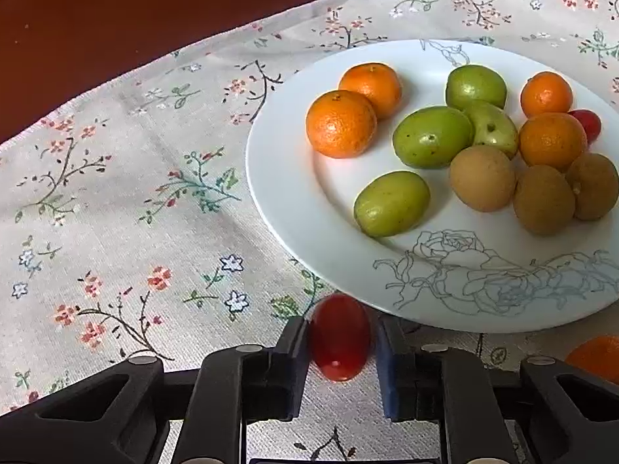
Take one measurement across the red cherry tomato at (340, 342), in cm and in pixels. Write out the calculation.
Actual size ~ 2.9 cm
Opposite edges: (340, 294), (340, 381)
Size in pixels = 381 - 294 = 87 px
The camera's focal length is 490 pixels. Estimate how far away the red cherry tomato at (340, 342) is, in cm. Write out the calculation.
Distance from the camera = focal length * actual size / size in pixels = 490 * 2.9 / 87 = 16.3 cm
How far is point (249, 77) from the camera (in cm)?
27.6
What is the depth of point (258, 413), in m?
0.105
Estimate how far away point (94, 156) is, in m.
0.240
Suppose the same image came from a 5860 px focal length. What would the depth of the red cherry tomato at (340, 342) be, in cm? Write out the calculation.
Distance from the camera = focal length * actual size / size in pixels = 5860 * 2.9 / 87 = 195.3 cm
